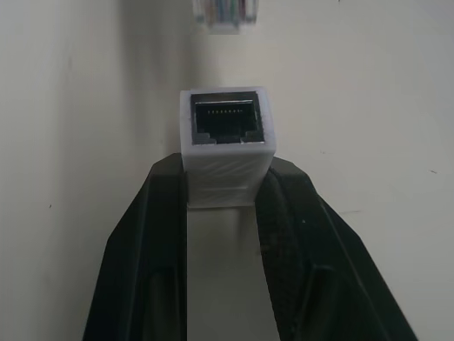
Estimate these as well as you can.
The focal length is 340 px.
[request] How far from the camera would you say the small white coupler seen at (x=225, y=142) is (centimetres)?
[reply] Somewhere near 7.8 cm.
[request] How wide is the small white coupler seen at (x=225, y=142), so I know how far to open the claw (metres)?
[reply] I'd say 0.021 m.
